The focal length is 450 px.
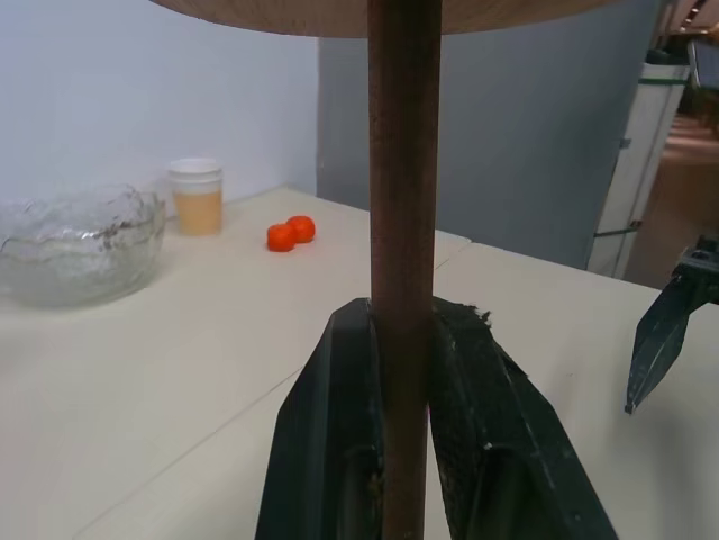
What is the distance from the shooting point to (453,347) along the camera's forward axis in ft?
0.239

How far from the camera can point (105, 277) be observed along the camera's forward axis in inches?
15.93

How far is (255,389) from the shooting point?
0.326 metres

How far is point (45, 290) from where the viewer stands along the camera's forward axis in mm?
386

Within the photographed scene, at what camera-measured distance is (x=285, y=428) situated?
2.52 inches

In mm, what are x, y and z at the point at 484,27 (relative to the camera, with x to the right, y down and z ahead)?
(28, -54, 97)

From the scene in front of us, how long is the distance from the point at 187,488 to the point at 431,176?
252 millimetres

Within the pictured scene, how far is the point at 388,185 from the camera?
0.077m

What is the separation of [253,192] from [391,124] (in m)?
0.698

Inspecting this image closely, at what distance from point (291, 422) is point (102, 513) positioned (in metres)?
0.241

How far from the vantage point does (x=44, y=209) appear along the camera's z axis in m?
0.475

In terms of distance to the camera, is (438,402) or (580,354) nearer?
(438,402)

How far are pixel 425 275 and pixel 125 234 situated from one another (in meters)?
0.397

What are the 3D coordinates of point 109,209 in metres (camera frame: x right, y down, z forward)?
(-0.283, -0.071, 0.497)

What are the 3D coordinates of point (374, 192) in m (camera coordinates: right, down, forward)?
(0.003, -0.014, 0.079)

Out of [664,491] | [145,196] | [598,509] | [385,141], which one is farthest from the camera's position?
[145,196]

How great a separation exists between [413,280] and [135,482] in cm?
25.4

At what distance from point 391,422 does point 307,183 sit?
76.3 centimetres

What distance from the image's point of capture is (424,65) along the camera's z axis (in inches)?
2.91

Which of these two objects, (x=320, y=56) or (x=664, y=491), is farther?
(x=320, y=56)

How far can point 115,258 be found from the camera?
0.402m

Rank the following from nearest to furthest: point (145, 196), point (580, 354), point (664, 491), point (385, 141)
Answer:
point (385, 141) < point (664, 491) < point (580, 354) < point (145, 196)

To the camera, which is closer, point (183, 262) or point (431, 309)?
point (431, 309)
